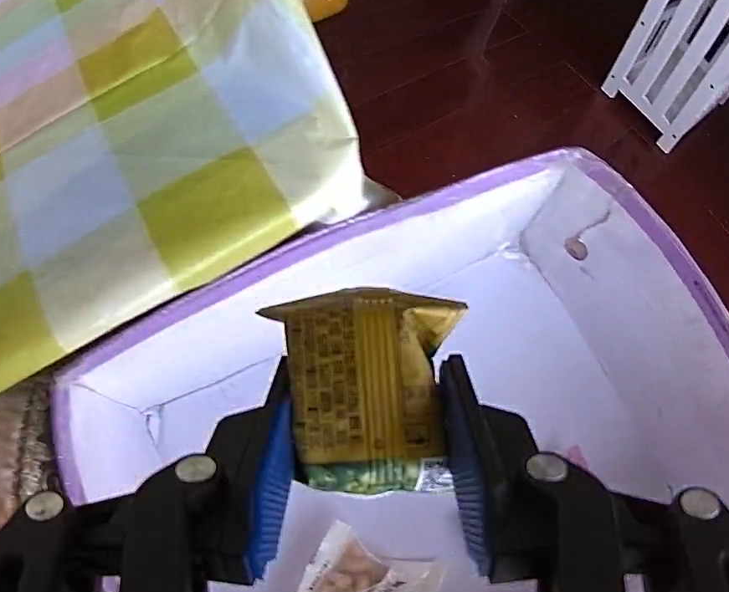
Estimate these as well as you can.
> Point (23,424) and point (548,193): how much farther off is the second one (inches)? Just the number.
4.0
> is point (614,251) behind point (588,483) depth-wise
yep
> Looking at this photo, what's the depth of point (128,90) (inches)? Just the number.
8.8
